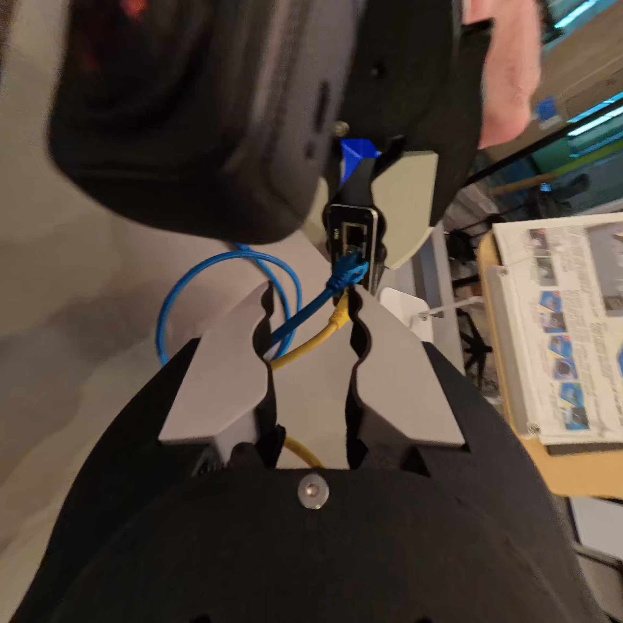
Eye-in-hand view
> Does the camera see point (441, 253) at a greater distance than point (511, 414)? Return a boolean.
true
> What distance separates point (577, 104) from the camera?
~266.9cm
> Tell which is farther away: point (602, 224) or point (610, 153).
point (610, 153)
